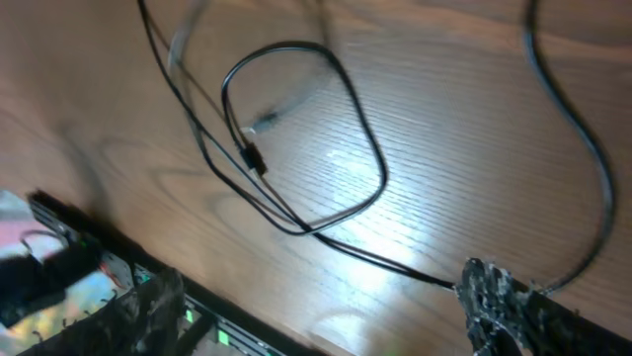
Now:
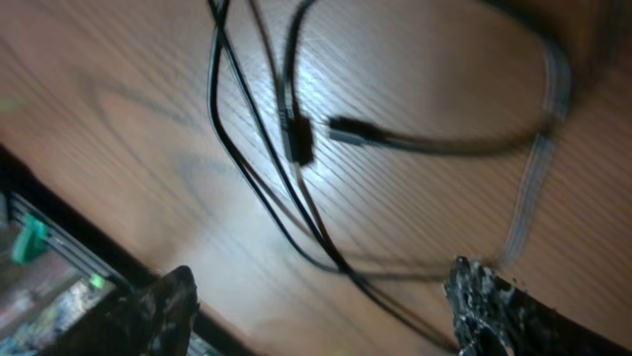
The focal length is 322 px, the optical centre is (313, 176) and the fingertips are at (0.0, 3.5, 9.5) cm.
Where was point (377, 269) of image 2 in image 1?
[326, 223]
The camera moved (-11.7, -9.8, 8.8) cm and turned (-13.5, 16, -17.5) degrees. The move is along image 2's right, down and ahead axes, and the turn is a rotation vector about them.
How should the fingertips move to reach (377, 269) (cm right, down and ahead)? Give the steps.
Match in image 1: (326, 223)
Lens distortion: small
Corrected for the turn = (326, 223) rotated by (13.5, -16, 17.5) degrees = (232, 135)
Shift in x = 232 - 377 = -145 px
Pixels from centre = 232 - 313 = -81 px
Depth = (focal length * move right - pixels from centre * move ahead) / shift = (322 * (-11.7) - (-81) * 8.8) / (-145) = (-3767.4 - (-712.8)) / (-145) = -3054.6 / (-145) = 21.1 cm
Right of the camera = (x - centre x) * depth / focal length = (377 - 313) * 21.1 / 322 = 4.2 cm
Down from the camera = (y - centre y) * depth / focal length = (269 - 176) * 21.1 / 322 = 6.1 cm
From the fingertips = (right, down, depth) - fingertips = (4.2, 6.1, 21.1) - (0.0, 3.5, 9.5) = (4.2, 2.6, 11.6) cm
Would the fingertips close on that exact spot? no
